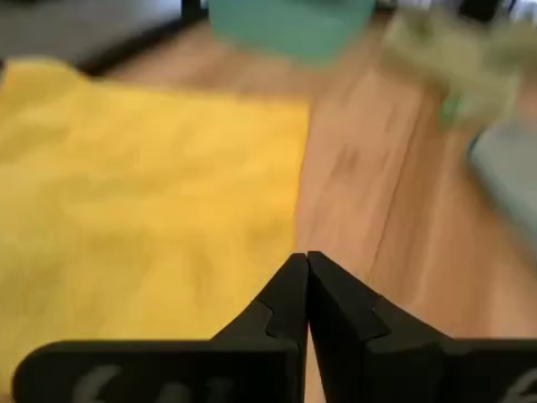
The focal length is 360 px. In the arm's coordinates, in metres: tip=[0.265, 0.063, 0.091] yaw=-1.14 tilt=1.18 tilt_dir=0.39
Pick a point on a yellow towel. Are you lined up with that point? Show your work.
Yellow towel: at (122, 184)
Spot straight below the gripper: (270, 394)
Gap right in the picture ≈ -0.112 m
Gap up in the picture ≈ 0.140 m
Picture right, in the arm's axes = (cos(yaw), sin(yaw)) = (cos(-1.14), sin(-1.14)) = (0.418, -0.909)
Picture up, in the arm's axes = (-sin(yaw), cos(yaw)) = (0.909, 0.418)
Move = gap right × picture right + gap up × picture up = -0.112 × (0.418, -0.909) + 0.140 × (0.909, 0.418) = (0.080, 0.160) m
Goal = tip + move = (0.265, 0.063) + (0.080, 0.160) = (0.345, 0.223) m
Length of the move = √(0.080² + 0.160²) = 0.179 m
Lined up (within 0.02 m)? 0.179 ≥ 0.02, so no
